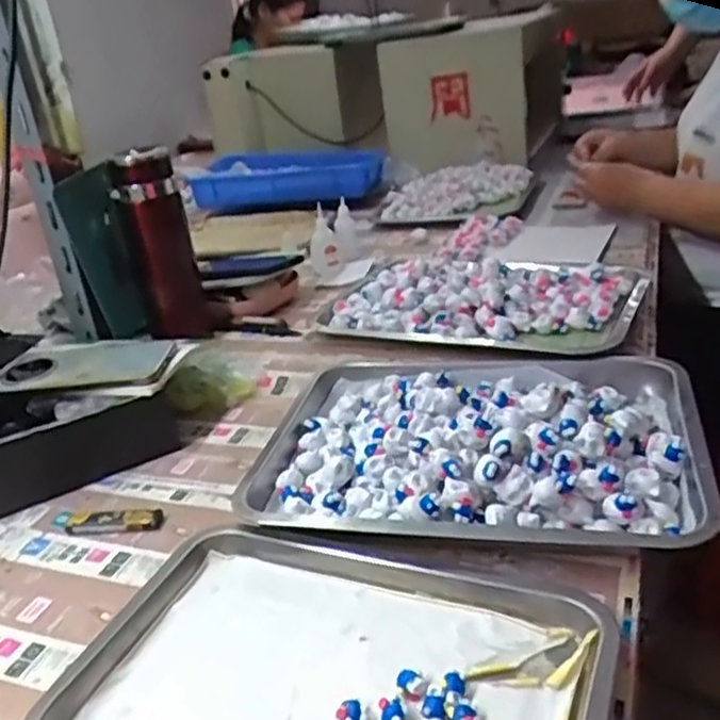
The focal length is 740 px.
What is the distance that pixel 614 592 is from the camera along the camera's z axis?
48.2cm

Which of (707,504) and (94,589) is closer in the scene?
(707,504)

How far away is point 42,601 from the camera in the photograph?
0.542 m

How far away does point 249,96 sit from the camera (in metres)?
1.451

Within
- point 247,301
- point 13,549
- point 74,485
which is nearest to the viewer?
point 13,549

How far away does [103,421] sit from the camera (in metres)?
0.678

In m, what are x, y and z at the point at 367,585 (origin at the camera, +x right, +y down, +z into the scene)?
(0.006, 0.156, 0.510)

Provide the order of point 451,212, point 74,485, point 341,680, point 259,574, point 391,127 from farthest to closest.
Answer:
point 391,127 → point 451,212 → point 74,485 → point 259,574 → point 341,680

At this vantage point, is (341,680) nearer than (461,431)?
Yes

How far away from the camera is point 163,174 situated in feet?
2.571

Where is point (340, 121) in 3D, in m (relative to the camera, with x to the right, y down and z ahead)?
(-0.038, -0.460, 1.422)

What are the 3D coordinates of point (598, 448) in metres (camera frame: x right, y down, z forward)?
(0.168, 0.063, 0.518)

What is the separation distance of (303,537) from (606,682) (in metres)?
0.225

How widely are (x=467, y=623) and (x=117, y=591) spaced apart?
25.8cm

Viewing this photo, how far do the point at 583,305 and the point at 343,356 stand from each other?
0.251m

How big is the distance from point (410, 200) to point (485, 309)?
17.19 inches

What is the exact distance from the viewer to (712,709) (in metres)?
1.106

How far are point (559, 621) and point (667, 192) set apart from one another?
0.606 metres

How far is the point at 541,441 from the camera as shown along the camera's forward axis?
1.742ft

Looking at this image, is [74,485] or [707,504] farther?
[74,485]

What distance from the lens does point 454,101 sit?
1.235 metres

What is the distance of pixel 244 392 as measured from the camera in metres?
0.767

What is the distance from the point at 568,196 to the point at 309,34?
0.972m
